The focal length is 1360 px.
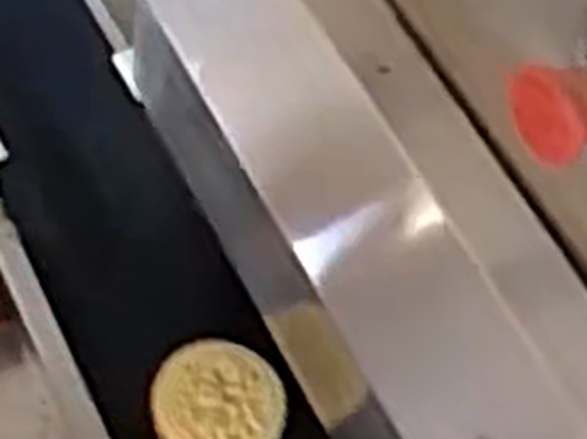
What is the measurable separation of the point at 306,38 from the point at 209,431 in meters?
0.23

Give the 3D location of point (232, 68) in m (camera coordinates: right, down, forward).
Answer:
(-0.030, -0.075, 0.673)

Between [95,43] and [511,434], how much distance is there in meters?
0.44

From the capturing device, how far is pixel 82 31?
0.89 meters

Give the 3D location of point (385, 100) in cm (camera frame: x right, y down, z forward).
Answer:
(4.2, -5.5, 62.7)

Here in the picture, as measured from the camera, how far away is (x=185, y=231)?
85.2 cm

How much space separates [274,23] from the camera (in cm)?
65.1

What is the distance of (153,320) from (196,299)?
38 millimetres

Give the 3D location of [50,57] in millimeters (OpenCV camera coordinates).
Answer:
(-164, -109, 909)

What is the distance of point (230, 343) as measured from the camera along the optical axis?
769 mm

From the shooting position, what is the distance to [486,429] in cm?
57.1

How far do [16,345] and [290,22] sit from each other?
0.37 meters

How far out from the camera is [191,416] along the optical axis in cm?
74.1

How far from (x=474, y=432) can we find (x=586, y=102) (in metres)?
0.15

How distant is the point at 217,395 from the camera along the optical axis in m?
0.75

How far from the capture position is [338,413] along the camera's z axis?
2.390 feet

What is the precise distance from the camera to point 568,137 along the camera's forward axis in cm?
49.9
